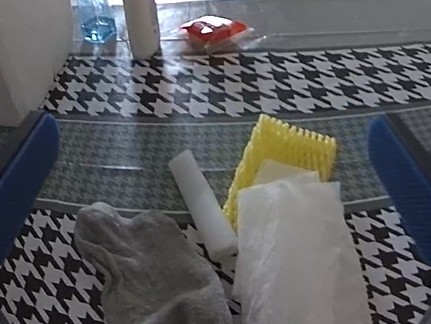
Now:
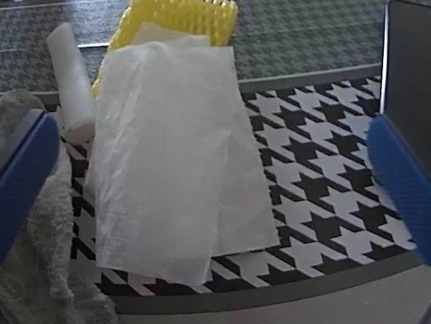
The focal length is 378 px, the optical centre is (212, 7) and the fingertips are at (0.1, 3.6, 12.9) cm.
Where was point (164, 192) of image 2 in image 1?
[299, 297]
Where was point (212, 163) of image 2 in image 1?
[328, 273]
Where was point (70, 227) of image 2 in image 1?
out of view
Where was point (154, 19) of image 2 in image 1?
[272, 156]
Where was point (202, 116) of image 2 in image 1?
[320, 239]
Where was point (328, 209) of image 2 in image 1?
[405, 299]
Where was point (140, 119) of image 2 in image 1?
[279, 246]
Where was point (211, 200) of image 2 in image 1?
[328, 299]
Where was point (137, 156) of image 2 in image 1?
[280, 274]
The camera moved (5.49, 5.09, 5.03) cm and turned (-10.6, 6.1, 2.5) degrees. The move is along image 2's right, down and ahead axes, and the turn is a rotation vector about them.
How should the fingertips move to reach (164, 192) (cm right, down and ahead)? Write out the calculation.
Match in image 1: (299, 297)
Lens distortion: too large to triangulate
Estimated depth ≈ 13.9 cm
Right of the camera ≈ -1.9 cm
Down from the camera ≈ 7.5 cm
Offset = (right, down, depth) − fingertips = (-1.9, 7.5, 13.9) − (0.1, 3.6, 12.9) = (-2.0, 3.9, 1.0) cm
If I closed now, would that point be between the fingertips? no
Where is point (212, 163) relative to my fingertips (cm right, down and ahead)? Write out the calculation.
Match in image 1: (328, 273)
Lens distortion: too large to triangulate
Estimated depth ≈ 15.8 cm
Right of the camera ≈ 0.0 cm
Down from the camera ≈ 6.9 cm
Offset = (right, down, depth) − fingertips = (0.0, 6.9, 15.8) − (0.1, 3.6, 12.9) = (-0.1, 3.3, 2.9) cm
If I closed now, would that point be between the fingertips? no
